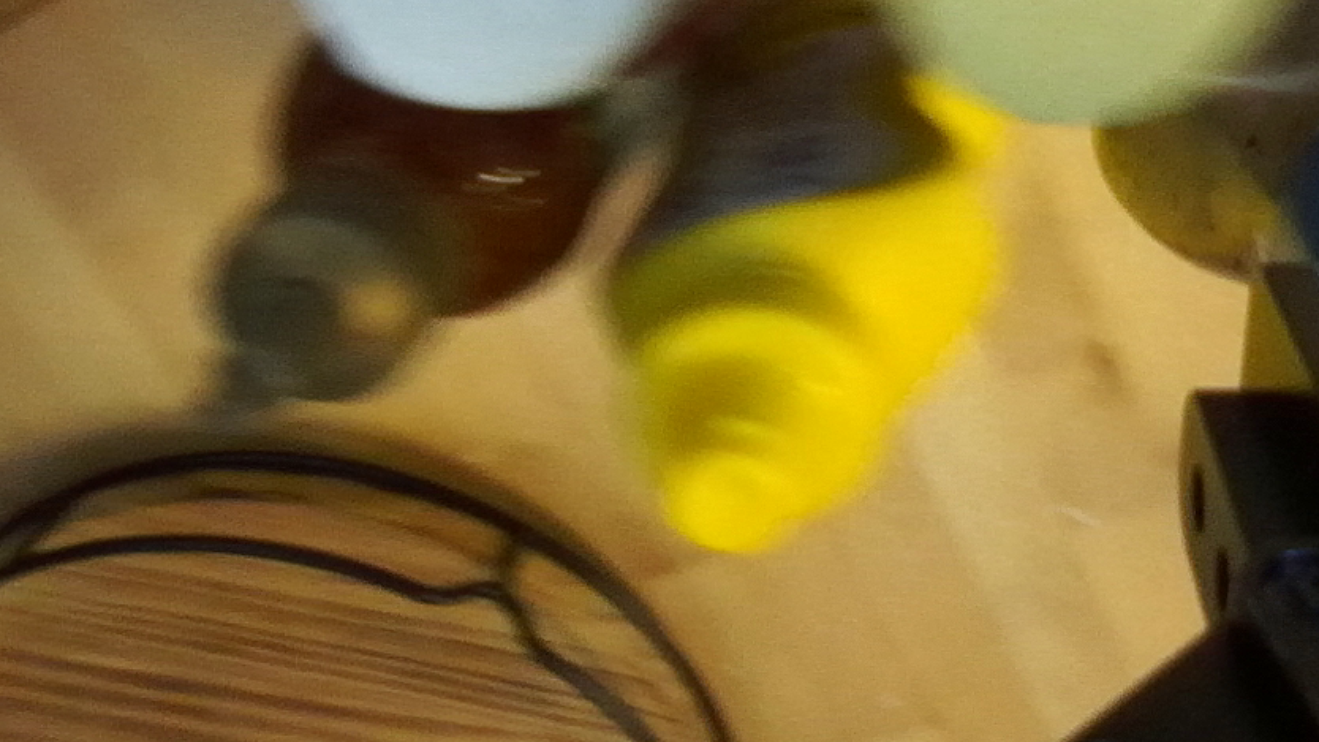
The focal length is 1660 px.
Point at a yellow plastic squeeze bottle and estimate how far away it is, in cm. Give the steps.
Location: (801, 280)
Endpoints: (648, 207), (965, 330)
Size in the image = √((965 - 648)² + (330 - 207)²) = 340 px
Physical size ≈ 5.7 cm
Distance = focal length · physical size / size in the image = 1660 · 5.7 / 340 = 27.8 cm
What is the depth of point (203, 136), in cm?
38.9
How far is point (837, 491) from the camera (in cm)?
24.8
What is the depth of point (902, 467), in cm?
42.1
